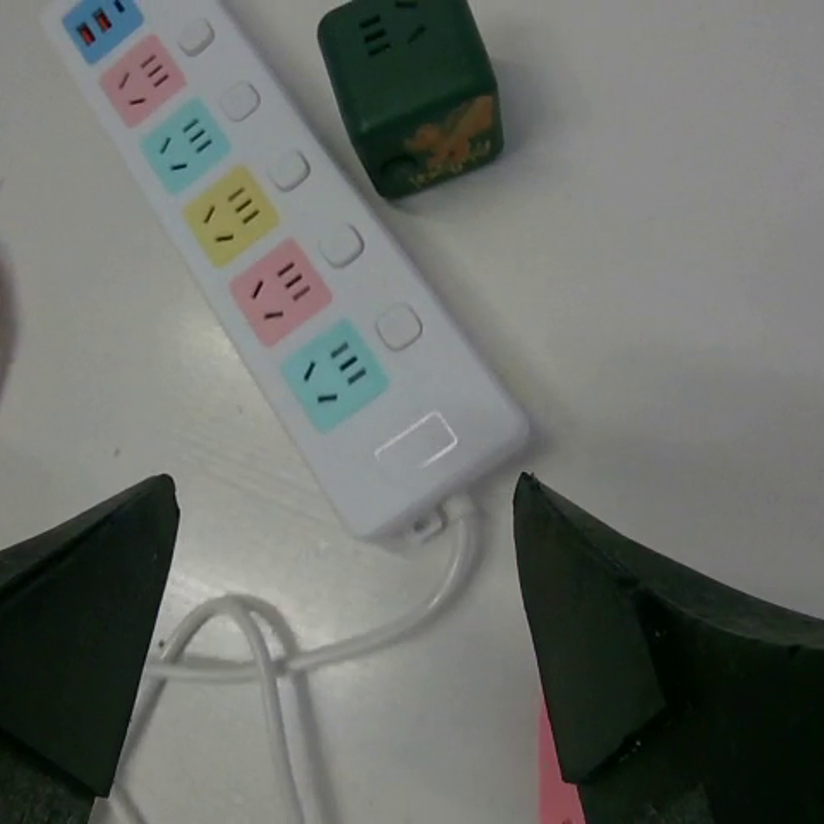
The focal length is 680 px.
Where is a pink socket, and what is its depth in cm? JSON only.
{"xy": [148, 76], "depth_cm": 30.1}
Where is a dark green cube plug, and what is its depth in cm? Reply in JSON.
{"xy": [407, 60], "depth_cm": 24.1}
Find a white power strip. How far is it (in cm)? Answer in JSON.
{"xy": [395, 412], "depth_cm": 25.2}
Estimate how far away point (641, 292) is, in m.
0.26
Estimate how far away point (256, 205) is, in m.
0.28
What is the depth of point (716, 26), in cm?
27.0
